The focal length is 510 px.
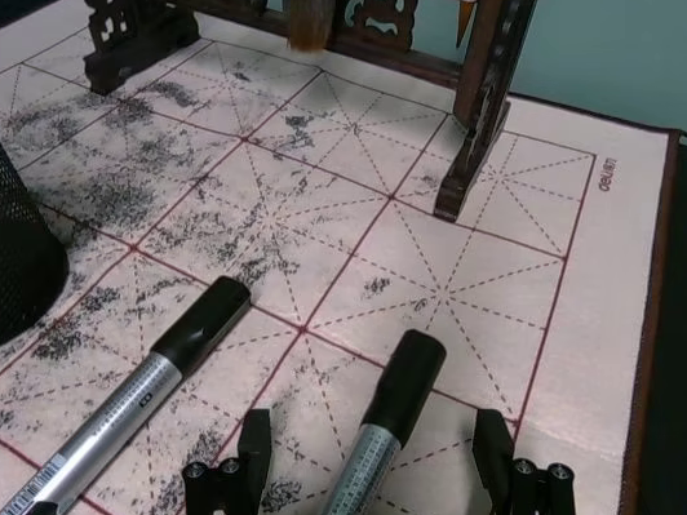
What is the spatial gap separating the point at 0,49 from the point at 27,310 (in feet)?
0.884

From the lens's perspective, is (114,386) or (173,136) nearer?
(114,386)

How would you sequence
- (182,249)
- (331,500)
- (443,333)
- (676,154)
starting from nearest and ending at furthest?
(331,500)
(443,333)
(182,249)
(676,154)

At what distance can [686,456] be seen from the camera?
196 mm

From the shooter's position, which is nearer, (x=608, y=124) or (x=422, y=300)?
(x=422, y=300)

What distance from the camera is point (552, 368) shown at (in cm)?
22.1

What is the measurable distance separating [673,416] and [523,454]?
69mm

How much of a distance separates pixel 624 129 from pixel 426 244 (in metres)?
0.179

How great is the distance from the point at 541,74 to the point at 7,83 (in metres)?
0.375

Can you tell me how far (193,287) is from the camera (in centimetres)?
24.7

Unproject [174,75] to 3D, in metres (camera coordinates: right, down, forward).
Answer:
(-0.122, -0.132, 0.370)

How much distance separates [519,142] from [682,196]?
0.327ft

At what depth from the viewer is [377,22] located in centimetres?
28.6

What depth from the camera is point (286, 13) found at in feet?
0.886

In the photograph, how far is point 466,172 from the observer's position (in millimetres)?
273

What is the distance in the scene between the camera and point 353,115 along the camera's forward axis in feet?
1.125

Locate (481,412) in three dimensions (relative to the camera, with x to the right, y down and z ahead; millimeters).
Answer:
(43, 49, 158)

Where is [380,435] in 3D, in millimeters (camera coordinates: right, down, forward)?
(13, 65, 184)

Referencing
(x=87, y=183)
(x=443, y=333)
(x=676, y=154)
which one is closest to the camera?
(x=443, y=333)

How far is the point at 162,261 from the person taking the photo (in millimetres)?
256

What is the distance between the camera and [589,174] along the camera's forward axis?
0.308m

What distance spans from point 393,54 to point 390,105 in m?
0.070

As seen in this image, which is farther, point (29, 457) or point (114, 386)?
point (114, 386)
